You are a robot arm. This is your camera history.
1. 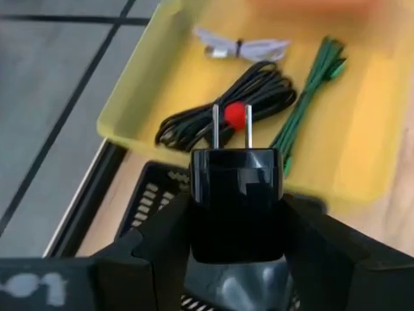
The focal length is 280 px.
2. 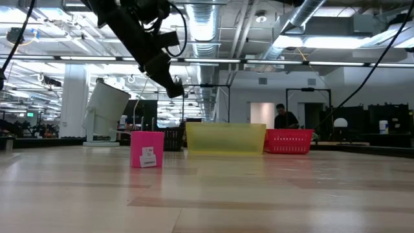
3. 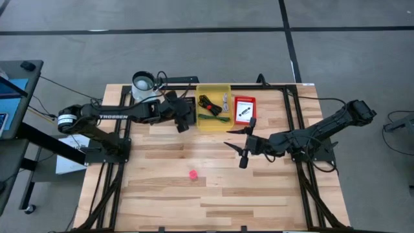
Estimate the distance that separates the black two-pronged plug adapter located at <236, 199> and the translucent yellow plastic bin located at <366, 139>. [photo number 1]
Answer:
19.9 cm
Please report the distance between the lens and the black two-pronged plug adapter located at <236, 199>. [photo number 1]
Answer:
9.1 cm
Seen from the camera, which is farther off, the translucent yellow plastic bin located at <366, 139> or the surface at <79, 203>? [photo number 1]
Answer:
The surface at <79, 203>
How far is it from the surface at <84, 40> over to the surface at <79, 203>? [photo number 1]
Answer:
213.6 cm
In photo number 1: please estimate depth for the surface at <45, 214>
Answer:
156.8 cm
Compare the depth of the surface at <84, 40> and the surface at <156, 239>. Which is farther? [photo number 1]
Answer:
The surface at <84, 40>
